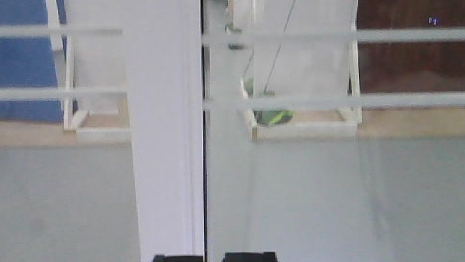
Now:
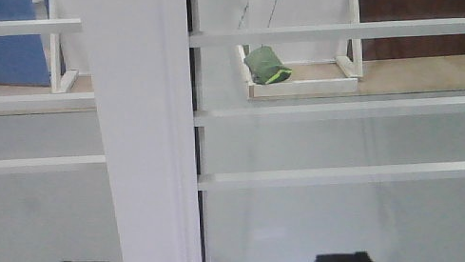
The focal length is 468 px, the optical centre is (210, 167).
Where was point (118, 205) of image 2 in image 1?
[134, 122]
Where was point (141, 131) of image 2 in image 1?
[157, 50]
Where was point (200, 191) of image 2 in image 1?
[205, 116]
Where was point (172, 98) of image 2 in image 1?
[185, 19]
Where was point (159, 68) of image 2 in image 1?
out of view
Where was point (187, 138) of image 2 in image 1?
[197, 58]
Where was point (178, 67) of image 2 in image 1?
out of view
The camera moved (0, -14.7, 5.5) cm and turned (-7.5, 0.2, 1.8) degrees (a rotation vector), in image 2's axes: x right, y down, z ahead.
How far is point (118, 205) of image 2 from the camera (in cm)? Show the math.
Same point in image 1: (134, 122)
Lens distortion: small
Without the rotation = (134, 122) rotated by (7.5, -0.2, -1.8) degrees = (128, 62)
Disparity in y = 62 − 205 = -143 px
Pixels from centre = 62 − 167 = -105 px
Depth = (focal length × move down − pixels from centre × move ahead) ÷ disparity = (468 × (-14.7) − (-105) × 5.5) ÷ (-143) = (-6879.6 − (-577.5)) ÷ (-143) = -6302.1 ÷ (-143) = 44.1 cm
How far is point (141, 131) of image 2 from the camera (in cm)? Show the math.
Same point in image 1: (157, 50)
Lens distortion: small
Without the rotation = (157, 50) rotated by (7.5, -0.2, -1.8) degrees = (148, -16)
Disparity in y = -16 − 131 = -147 px
Pixels from centre = -16 − 167 = -183 px
Depth = (focal length × move down − pixels from centre × move ahead) ÷ disparity = (468 × (-14.7) − (-183) × 5.5) ÷ (-147) = (-6879.6 − (-1006.5)) ÷ (-147) = -5873.1 ÷ (-147) = 40.0 cm
